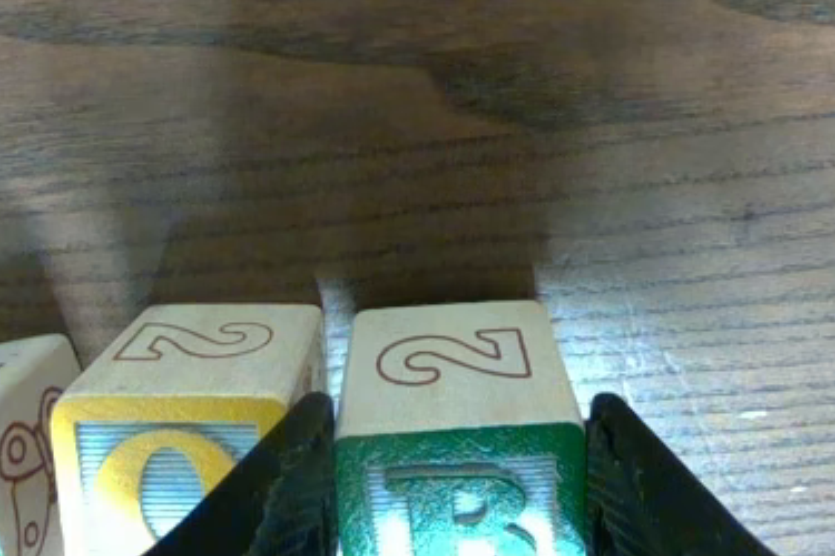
<question>Claim one: the cube at <201, 376> sits left of the block at <457, 423>. Claim two: the cube at <201, 376> sits right of the block at <457, 423>. Which claim is true, the second claim or the first claim?</question>
<answer>The first claim</answer>
<question>To touch the cube at <201, 376> and then the block at <457, 423>, should the gripper travel to the right or left?</question>
<answer>Right</answer>
